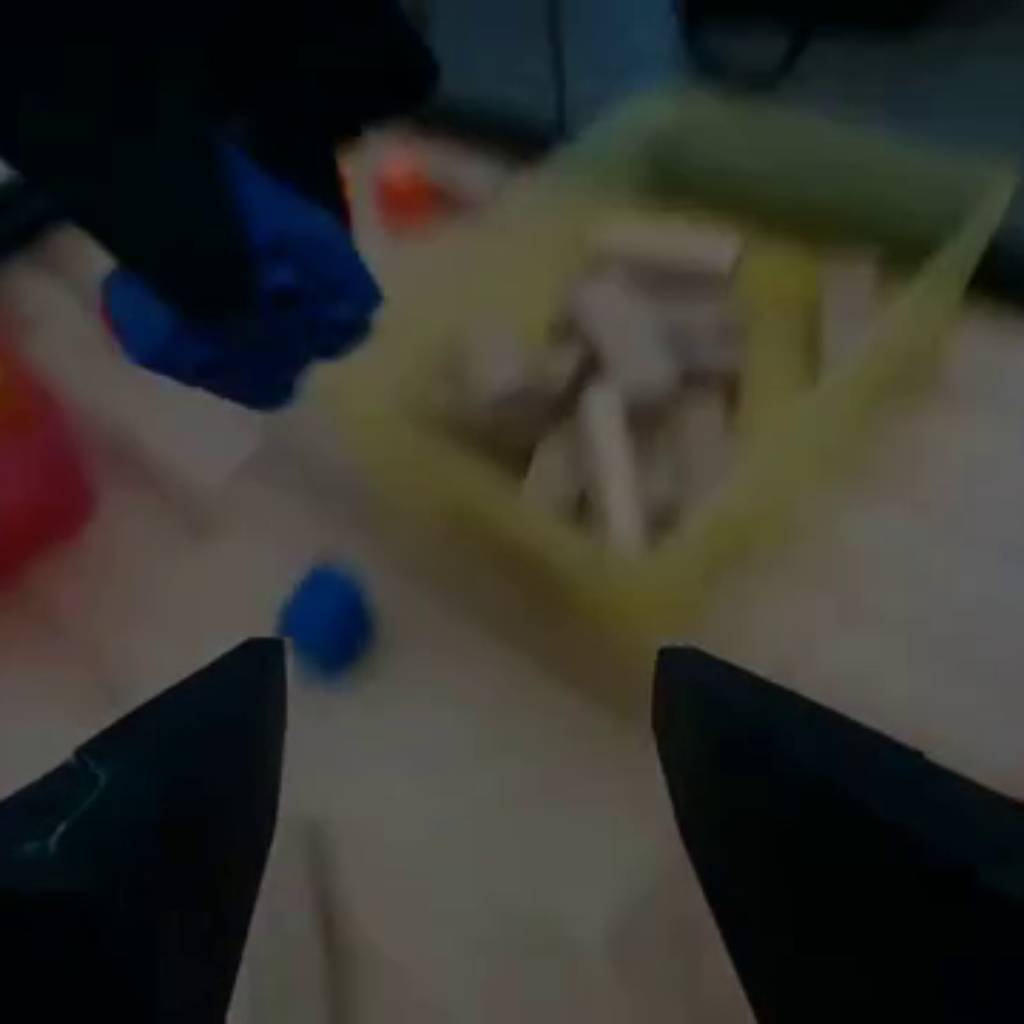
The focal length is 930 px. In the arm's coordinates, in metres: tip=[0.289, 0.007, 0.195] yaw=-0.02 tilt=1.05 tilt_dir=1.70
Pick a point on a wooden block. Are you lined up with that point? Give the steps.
Wooden block: at (621, 325)
Going straight down, the gripper lands at: (613, 1020)
Offset right in the picture: about 0.042 m
Offset up in the picture: about 0.259 m
Picture right, in the arm's axes = (cos(yaw), sin(yaw)) = (cos(-0.02), sin(-0.02)) = (1.000, -0.020)
Picture up, in the arm's axes = (-sin(yaw), cos(yaw)) = (0.020, 1.000)
Move = offset right * picture right + offset up * picture up = 0.042 * (1.000, -0.020) + 0.259 * (0.020, 1.000) = (0.047, 0.258) m
Target = tip + move = (0.289, 0.007) + (0.047, 0.258) = (0.336, 0.265) m
Distance to move = sqrt(0.047^2 + 0.258^2) = 0.262 m
Lined up (within 0.02 m)? 0.262 >= 0.02, so no
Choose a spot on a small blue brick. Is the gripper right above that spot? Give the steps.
Small blue brick: at (322, 624)
Going straight down, the gripper lands at: (613, 1020)
Offset right in the picture: about -0.088 m
Offset up in the picture: about 0.132 m
Picture right, in the arm's axes = (cos(yaw), sin(yaw)) = (cos(-0.02), sin(-0.02)) = (1.000, -0.020)
Picture up, in the arm's axes = (-sin(yaw), cos(yaw)) = (0.020, 1.000)
Move = offset right * picture right + offset up * picture up = -0.088 * (1.000, -0.020) + 0.132 * (0.020, 1.000) = (-0.085, 0.134) m
Target = tip + move = (0.289, 0.007) + (-0.085, 0.134) = (0.204, 0.141) m
Distance to move = sqrt((-0.085)^2 + 0.134^2) = 0.159 m
Lined up (within 0.02 m)? 0.159 >= 0.02, so no
